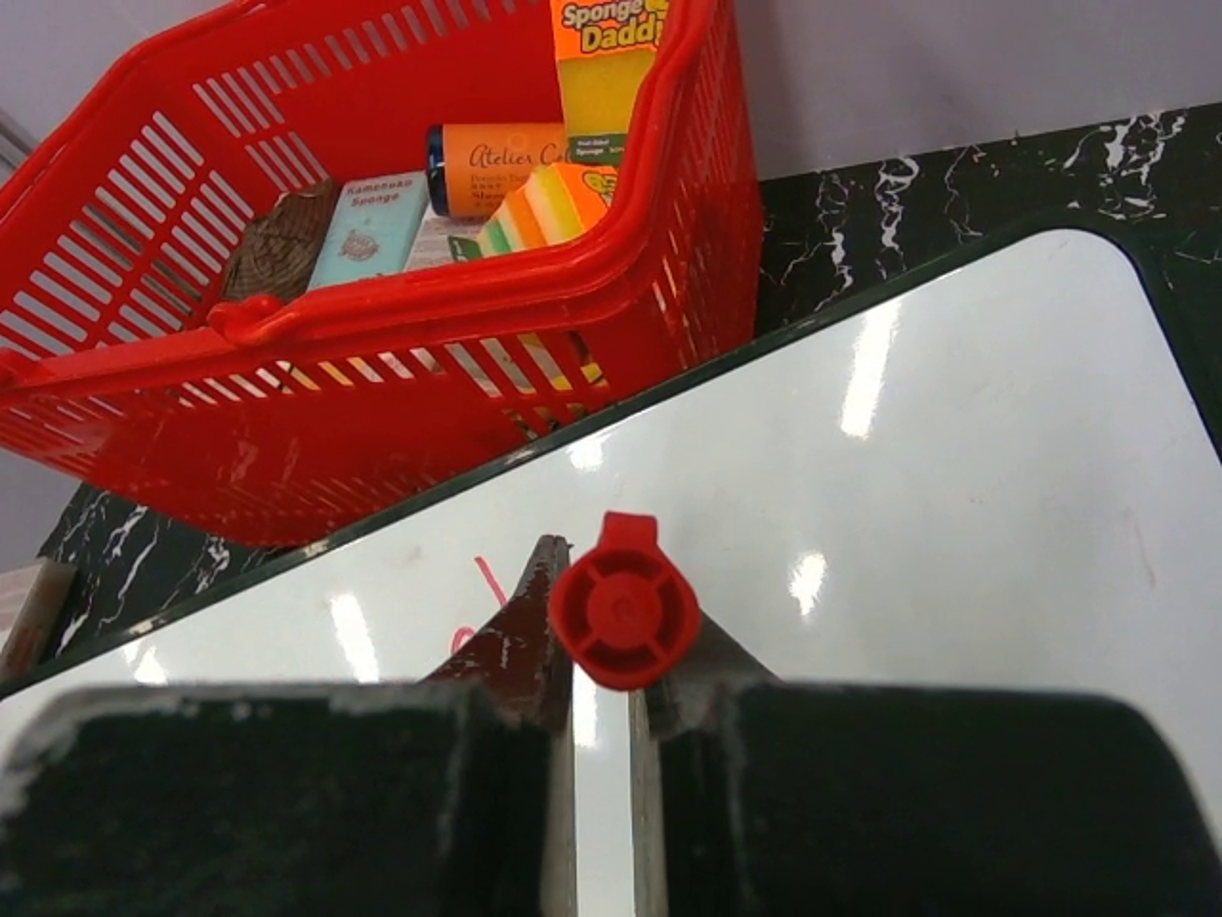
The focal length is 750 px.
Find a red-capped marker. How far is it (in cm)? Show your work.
Position in the image: (625, 610)
Edge pixels: (591, 550), (658, 677)
Size in the image = √((658 − 591)² + (677 − 550)²) = 144 px
Real size ≈ 1.5 cm
Distance from the camera = focal length × real size / size in the image = 750 × 1.5 / 144 = 7.8 cm
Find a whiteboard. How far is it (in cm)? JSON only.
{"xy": [951, 486], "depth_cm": 19.7}
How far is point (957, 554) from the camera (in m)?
0.193
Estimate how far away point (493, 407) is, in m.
0.306
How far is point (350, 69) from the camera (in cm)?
49.9
